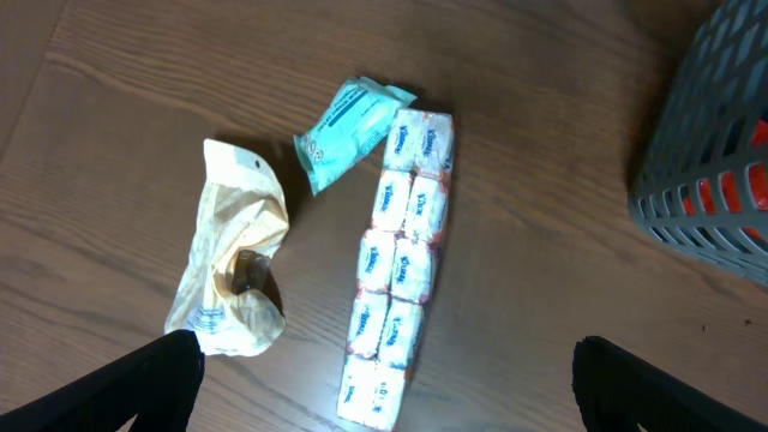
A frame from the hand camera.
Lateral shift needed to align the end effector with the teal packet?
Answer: 31 mm left.
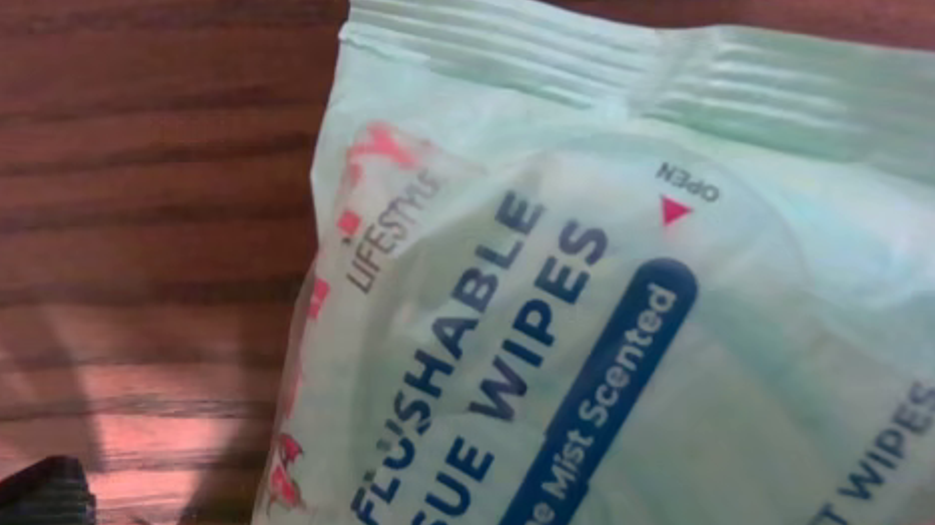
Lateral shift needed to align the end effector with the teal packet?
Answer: 21 mm right.
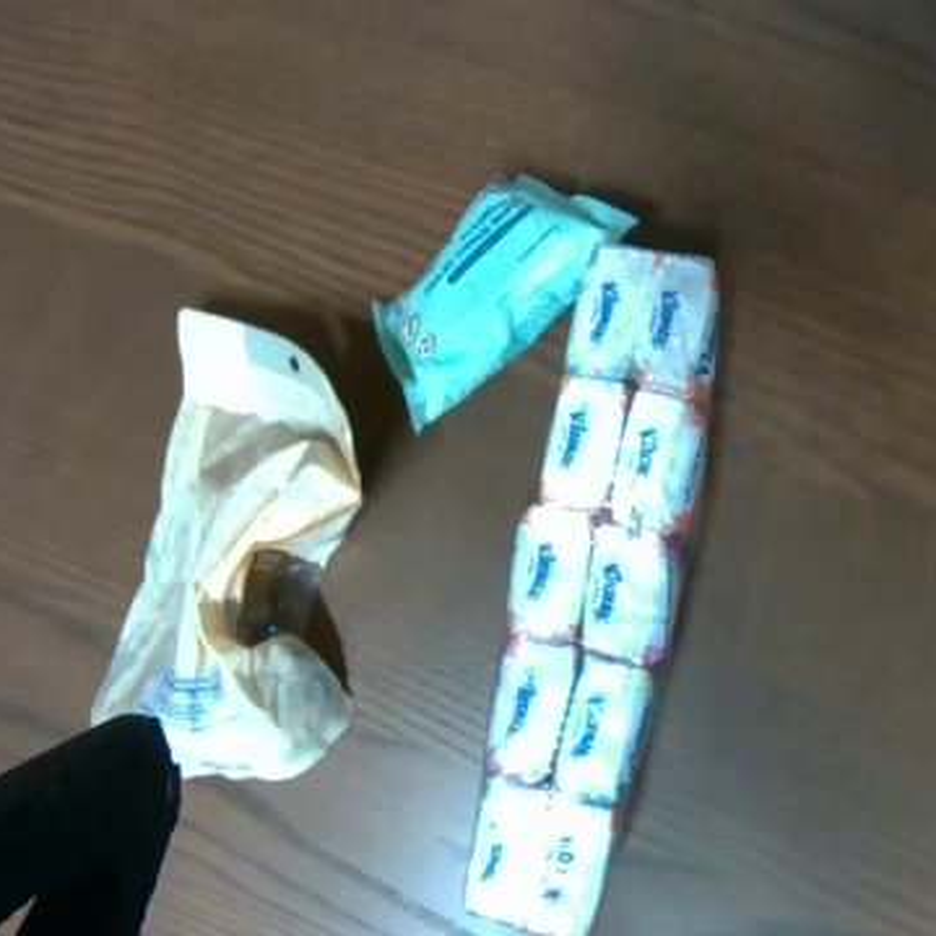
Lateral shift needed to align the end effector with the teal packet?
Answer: 33 mm left.
